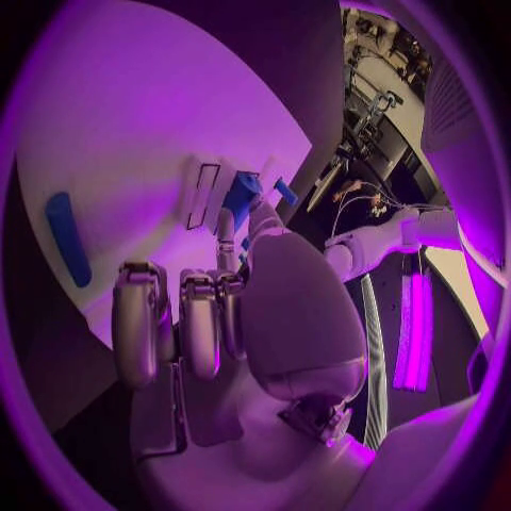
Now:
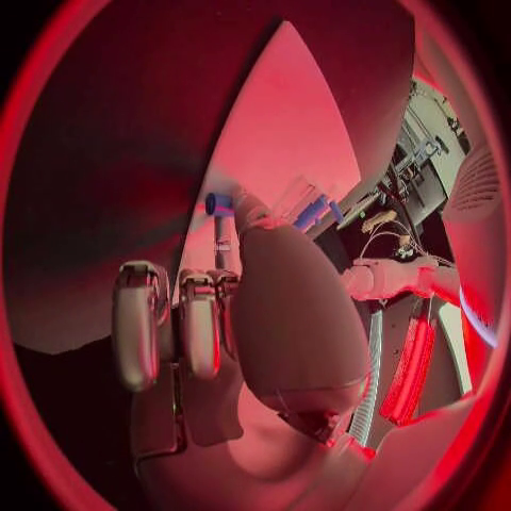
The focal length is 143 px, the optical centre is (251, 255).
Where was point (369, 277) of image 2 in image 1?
[347, 255]
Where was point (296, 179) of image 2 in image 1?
[183, 170]
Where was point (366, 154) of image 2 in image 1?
[305, 106]
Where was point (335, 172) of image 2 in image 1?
[262, 140]
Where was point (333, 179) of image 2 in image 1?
[263, 151]
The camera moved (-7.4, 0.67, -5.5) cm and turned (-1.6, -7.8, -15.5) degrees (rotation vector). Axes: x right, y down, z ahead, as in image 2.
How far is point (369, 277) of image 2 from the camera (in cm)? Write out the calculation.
Match in image 1: (347, 255)
Lens distortion: too large to triangulate
Estimated depth ≈ 35.0 cm
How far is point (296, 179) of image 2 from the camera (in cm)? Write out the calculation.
Match in image 1: (183, 170)
Lens distortion: too large to triangulate
Estimated depth ≈ 15.1 cm
